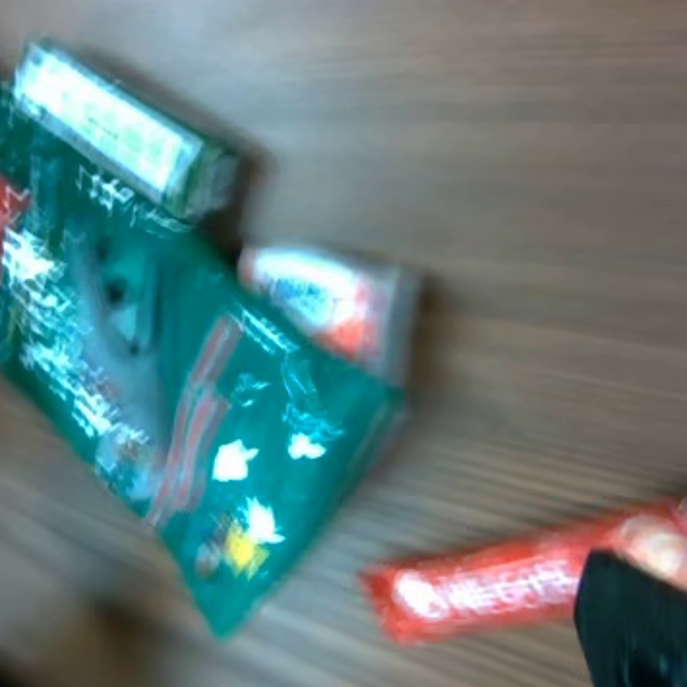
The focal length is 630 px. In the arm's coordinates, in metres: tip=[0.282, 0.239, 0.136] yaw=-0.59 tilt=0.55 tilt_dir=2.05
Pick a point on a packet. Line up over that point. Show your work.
Packet: at (227, 424)
Spot straight below the gripper: (475, 383)
Gap right in the picture ~ -0.080 m
Gap up in the picture ~ -0.017 m
Picture right, in the arm's axes = (cos(yaw), sin(yaw)) = (cos(-0.59), sin(-0.59)) = (0.831, -0.556)
Picture up, in the arm's axes = (-sin(yaw), cos(yaw)) = (0.556, 0.831)
Move = gap right * picture right + gap up * picture up = -0.080 * (0.831, -0.556) + (-0.017) * (0.556, 0.831) = (-0.076, 0.030) m
New position = tip + move = (0.282, 0.239) + (-0.076, 0.030) = (0.206, 0.269) m
Distance to move = sqrt((-0.076)**2 + 0.030**2) = 0.082 m
Already lined up (within 0.02 m)? 0.082 >= 0.02, so no
